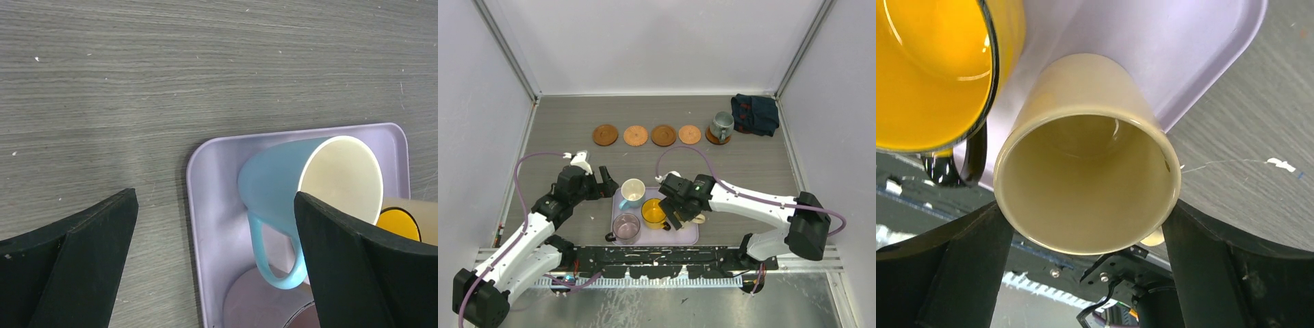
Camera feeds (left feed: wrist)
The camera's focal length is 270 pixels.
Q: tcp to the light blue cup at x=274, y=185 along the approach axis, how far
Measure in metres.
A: 0.030 m along the approach axis.
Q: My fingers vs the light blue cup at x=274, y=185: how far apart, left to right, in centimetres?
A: My estimate is 4.2 cm to the right.
